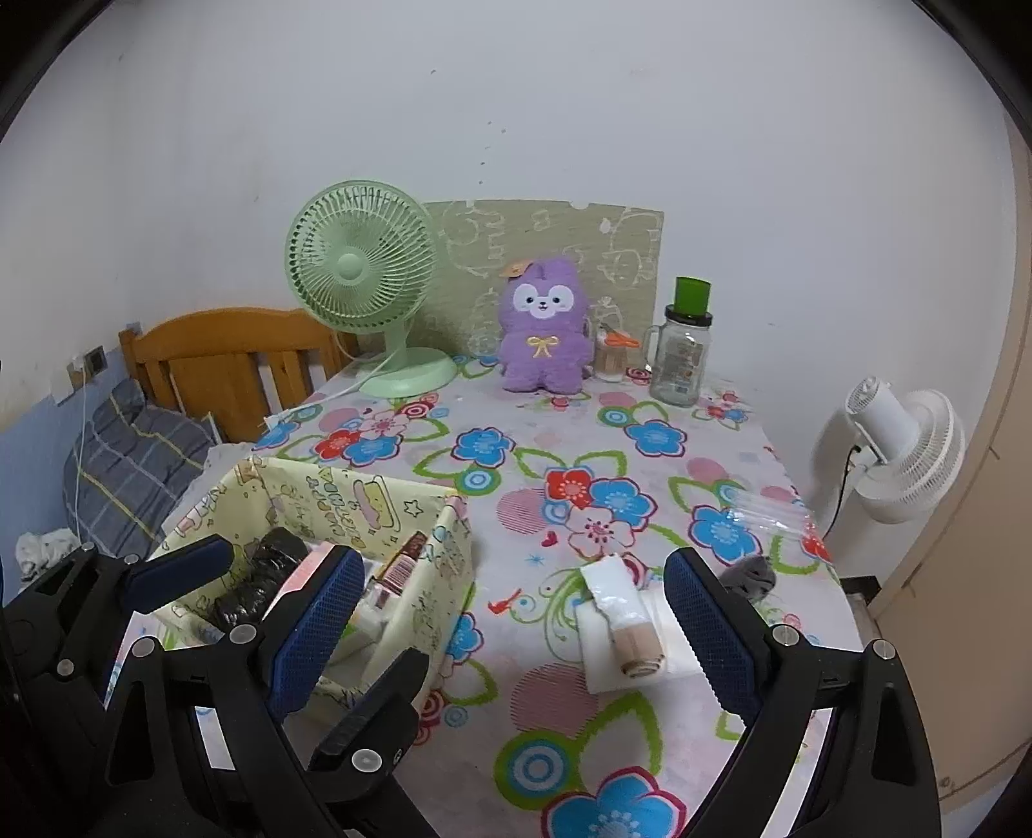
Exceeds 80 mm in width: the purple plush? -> yes
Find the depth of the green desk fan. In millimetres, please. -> approximately 419 mm
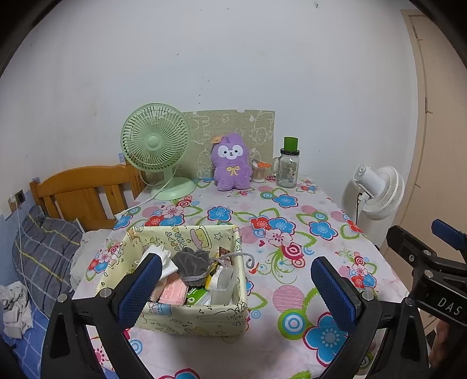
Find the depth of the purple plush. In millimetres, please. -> approximately 621 mm
